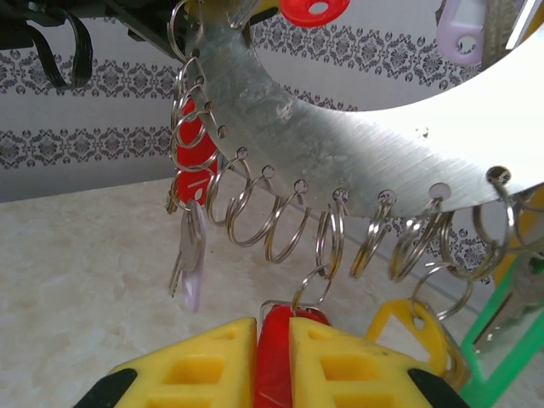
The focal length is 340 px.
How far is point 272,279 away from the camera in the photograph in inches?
20.08

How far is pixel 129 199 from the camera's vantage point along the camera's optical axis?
65.0 centimetres

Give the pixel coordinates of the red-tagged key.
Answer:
(274,357)

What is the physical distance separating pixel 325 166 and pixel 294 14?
5.2 cm

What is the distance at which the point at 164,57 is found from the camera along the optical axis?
2.312 feet

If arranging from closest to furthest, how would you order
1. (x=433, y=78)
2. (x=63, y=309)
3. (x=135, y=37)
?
(x=135, y=37), (x=63, y=309), (x=433, y=78)

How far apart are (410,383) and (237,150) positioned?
0.241 ft

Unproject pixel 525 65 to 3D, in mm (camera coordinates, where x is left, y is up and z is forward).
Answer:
(-52, 29, 68)

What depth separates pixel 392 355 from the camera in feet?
0.225

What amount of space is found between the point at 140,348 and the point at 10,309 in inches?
6.24

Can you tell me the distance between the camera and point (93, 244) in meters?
0.507

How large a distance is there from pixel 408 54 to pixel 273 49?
0.320 m

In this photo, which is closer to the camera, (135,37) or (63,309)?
(135,37)

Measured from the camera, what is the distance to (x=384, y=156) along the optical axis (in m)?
0.080

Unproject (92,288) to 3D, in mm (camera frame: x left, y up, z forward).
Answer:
(231, -104, 425)

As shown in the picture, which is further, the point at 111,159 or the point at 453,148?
the point at 111,159

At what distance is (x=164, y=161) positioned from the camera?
2.660 ft

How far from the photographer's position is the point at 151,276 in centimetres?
46.6

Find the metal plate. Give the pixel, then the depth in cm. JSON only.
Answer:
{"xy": [340, 144], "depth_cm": 8.6}
